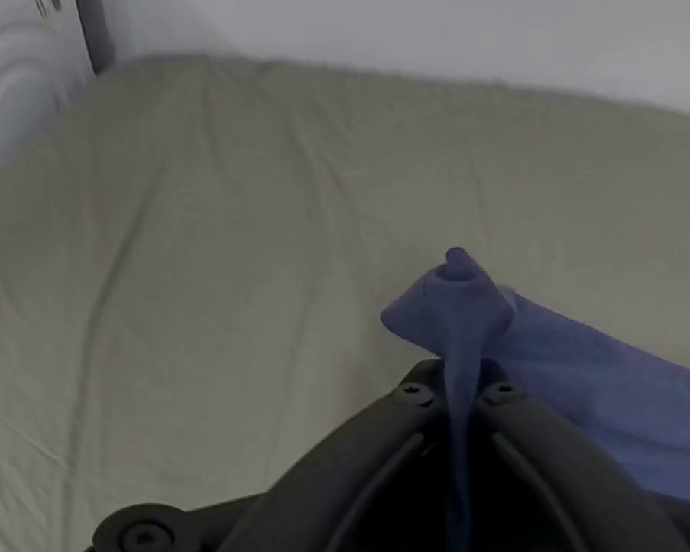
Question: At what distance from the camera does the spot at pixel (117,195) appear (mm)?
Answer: 586 mm

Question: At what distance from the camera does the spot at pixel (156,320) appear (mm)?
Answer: 457 mm

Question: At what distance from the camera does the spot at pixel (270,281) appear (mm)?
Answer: 481 mm

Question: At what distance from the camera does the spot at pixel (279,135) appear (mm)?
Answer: 659 mm

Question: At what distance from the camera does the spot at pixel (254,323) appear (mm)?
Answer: 450 mm

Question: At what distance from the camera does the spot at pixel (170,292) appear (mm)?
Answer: 479 mm

